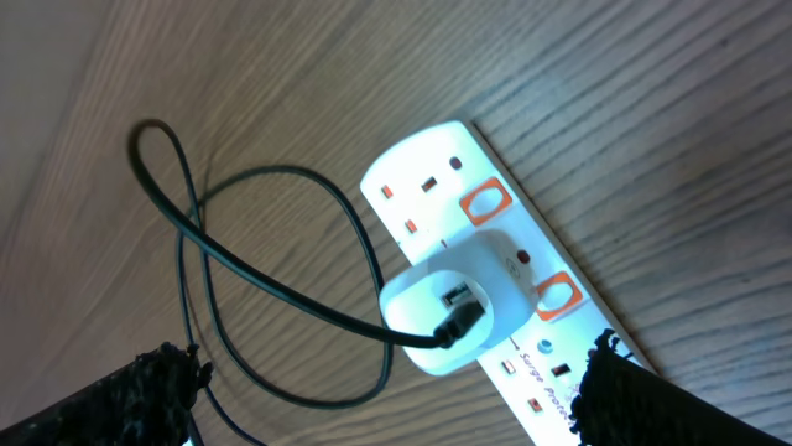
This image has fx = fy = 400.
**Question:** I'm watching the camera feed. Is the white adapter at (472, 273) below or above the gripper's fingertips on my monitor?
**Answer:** Above.

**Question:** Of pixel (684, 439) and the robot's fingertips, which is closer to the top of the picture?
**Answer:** The robot's fingertips.

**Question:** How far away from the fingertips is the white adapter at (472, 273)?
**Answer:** 0.079 m.

